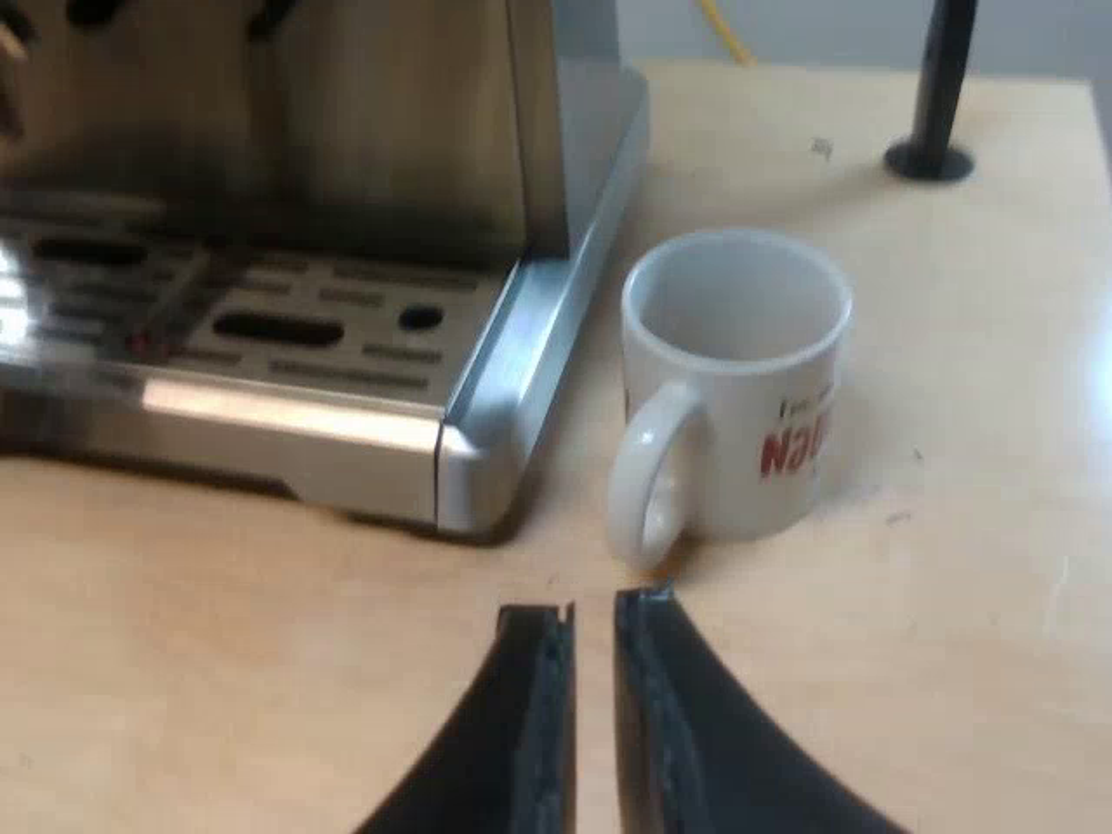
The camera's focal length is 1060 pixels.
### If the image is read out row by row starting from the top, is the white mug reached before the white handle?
yes

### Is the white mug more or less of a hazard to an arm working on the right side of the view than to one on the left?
more

